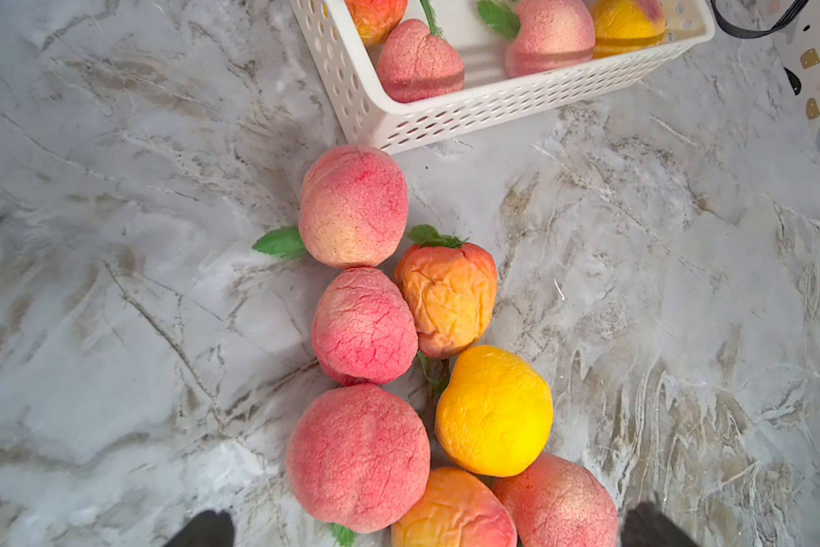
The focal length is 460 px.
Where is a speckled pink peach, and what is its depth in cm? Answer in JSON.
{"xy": [365, 333], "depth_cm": 23.4}
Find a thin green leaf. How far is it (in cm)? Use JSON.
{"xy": [280, 243], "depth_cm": 28.2}
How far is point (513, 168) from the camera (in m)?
0.375
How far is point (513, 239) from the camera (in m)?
0.360
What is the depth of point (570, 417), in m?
0.347
